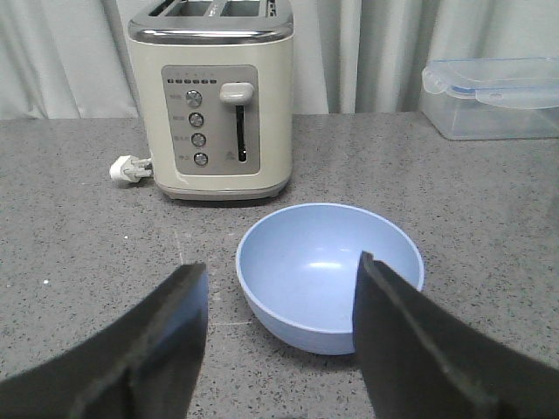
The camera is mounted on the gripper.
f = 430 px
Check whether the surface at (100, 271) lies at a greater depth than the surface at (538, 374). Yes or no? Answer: Yes.
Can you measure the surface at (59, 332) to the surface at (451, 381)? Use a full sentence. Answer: From the surface at (59, 332) to the surface at (451, 381) it is 32.7 centimeters.
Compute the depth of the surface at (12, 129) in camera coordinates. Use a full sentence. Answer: From the look of it, the surface at (12, 129) is 62.3 centimeters from the camera.
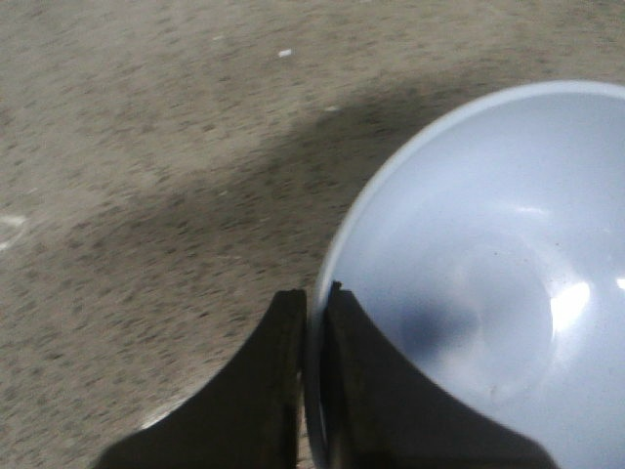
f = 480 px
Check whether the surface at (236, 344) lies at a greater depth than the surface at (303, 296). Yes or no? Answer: Yes.
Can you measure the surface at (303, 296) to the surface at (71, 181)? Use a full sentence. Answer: From the surface at (303, 296) to the surface at (71, 181) it is 15.5 centimeters.
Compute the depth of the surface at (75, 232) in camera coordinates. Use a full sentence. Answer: From the look of it, the surface at (75, 232) is 21.9 centimeters from the camera.
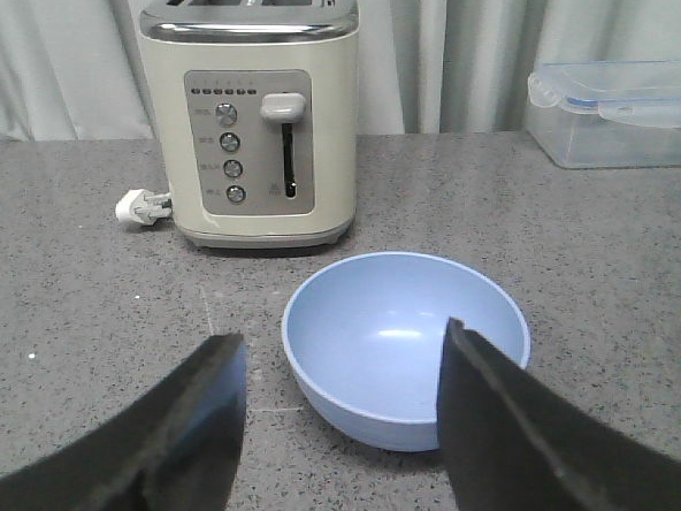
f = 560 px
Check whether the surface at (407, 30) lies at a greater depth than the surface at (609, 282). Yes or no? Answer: Yes.
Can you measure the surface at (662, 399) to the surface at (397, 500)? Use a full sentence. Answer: From the surface at (662, 399) to the surface at (397, 500) it is 17.3 centimeters.
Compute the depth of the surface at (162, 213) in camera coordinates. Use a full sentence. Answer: From the look of it, the surface at (162, 213) is 48.6 centimeters from the camera.
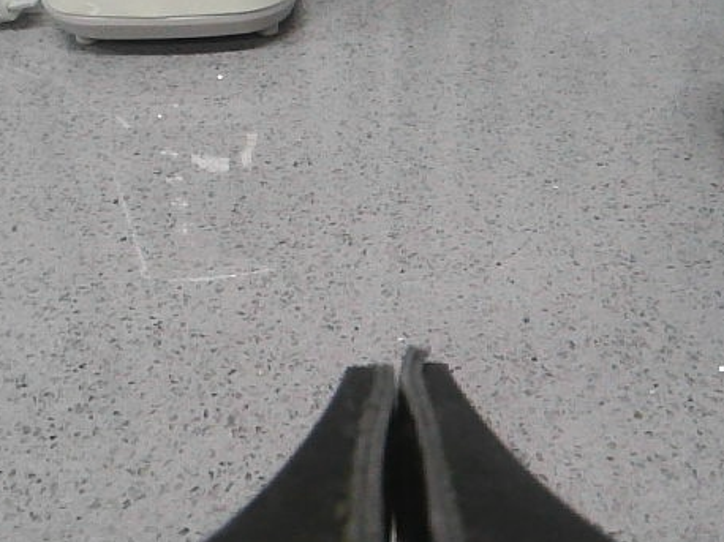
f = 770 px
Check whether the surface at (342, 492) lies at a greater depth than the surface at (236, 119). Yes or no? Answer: No.
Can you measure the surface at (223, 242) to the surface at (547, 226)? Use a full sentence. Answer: From the surface at (223, 242) to the surface at (547, 226) it is 14.2 centimeters.
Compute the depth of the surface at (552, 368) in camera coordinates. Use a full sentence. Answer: From the look of it, the surface at (552, 368) is 28.1 centimeters from the camera.
